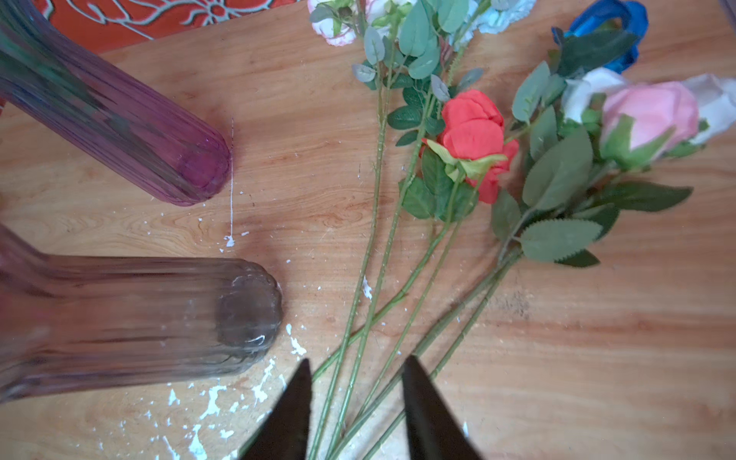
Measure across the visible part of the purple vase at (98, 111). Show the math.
True size ≈ 7.4 cm
Opposite edges: (75, 145), (125, 73)
Apparent size = √((125 - 75)² + (145 - 73)²) = 88 px
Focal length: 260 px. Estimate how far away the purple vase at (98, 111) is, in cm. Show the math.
Depth = focal length · true size / apparent size = 260 · 7.4 / 88 = 21.9 cm
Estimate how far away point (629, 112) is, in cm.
19.4
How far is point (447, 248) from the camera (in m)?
0.239
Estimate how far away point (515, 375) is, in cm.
21.6
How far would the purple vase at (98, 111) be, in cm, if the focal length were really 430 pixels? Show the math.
Depth = focal length · true size / apparent size = 430 · 7.4 / 88 = 36.2 cm
